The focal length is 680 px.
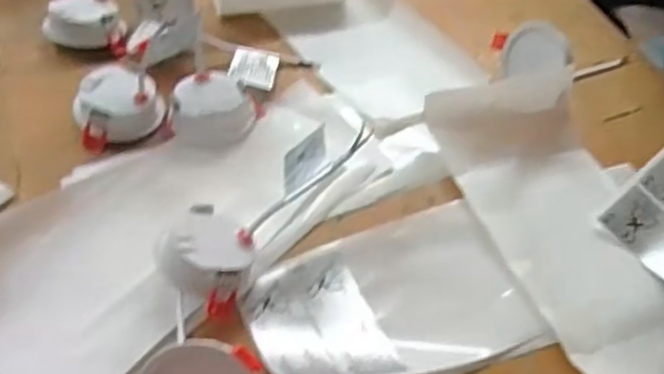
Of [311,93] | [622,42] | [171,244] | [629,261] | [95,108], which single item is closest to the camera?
[171,244]

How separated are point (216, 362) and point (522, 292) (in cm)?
22.9

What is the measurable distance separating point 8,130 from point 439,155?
0.361m

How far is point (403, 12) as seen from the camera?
687 millimetres

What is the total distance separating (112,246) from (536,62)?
374 mm

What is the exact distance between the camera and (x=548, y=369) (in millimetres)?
450

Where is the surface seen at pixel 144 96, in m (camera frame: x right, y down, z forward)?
(-0.154, -0.074, 0.576)

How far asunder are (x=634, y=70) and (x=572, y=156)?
151 millimetres

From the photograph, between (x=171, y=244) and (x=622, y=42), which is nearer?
(x=171, y=244)

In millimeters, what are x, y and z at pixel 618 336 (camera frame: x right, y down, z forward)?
(200, 104, 461)

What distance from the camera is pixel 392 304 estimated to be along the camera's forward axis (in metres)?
0.481

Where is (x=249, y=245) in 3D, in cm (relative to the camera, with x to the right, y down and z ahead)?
(-5.8, 4.2, 48.5)

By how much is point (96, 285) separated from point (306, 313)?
15.1 cm

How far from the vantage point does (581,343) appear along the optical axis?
0.460 metres

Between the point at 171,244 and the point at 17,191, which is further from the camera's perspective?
the point at 17,191

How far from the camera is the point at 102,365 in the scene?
44.2 centimetres

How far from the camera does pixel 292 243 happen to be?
51.2 cm

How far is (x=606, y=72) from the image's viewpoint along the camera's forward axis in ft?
2.169

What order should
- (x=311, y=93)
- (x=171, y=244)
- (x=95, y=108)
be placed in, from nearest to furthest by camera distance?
(x=171, y=244) → (x=95, y=108) → (x=311, y=93)

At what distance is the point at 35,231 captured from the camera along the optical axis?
508 millimetres

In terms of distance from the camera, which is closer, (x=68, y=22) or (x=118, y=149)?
(x=118, y=149)

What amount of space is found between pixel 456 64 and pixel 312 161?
216mm

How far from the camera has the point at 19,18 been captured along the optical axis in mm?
672
